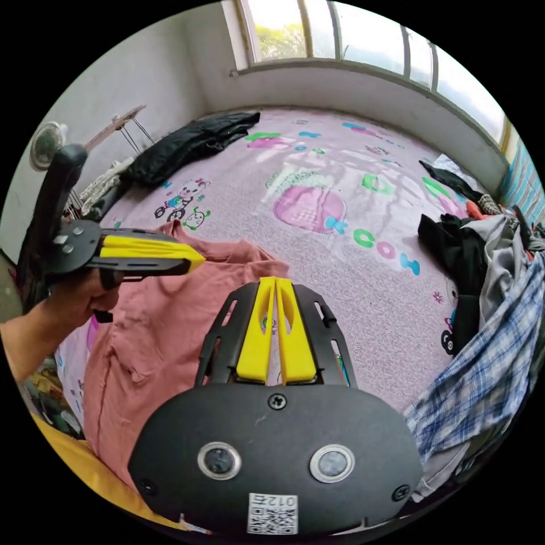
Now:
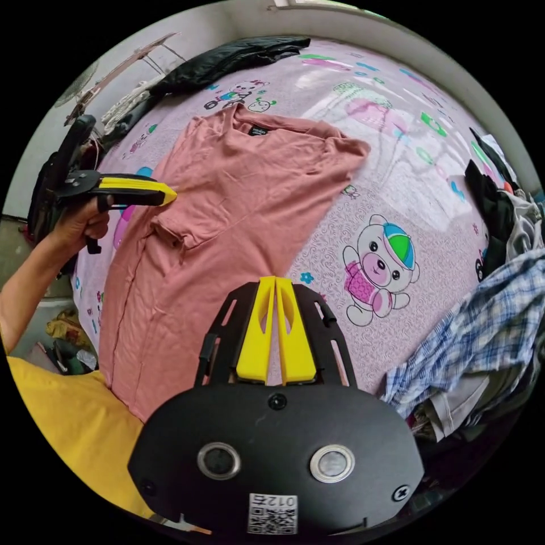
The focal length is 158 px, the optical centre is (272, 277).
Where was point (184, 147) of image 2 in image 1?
hidden
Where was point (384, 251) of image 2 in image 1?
hidden
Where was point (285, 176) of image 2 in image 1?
[205, 319]
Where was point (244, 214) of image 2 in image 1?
[174, 358]
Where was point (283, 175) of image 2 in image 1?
[203, 318]
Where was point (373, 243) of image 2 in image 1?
hidden
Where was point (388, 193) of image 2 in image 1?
hidden
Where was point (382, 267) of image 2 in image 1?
hidden
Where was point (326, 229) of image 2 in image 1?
hidden
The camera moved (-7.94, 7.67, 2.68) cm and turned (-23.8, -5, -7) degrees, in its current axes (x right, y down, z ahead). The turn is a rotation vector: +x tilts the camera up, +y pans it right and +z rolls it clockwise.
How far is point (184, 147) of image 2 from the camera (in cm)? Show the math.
In image 1: hidden, so can't triangulate
Depth ~ 18.6 cm
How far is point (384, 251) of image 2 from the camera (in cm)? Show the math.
In image 1: hidden, so can't triangulate
Depth ~ 14.8 cm
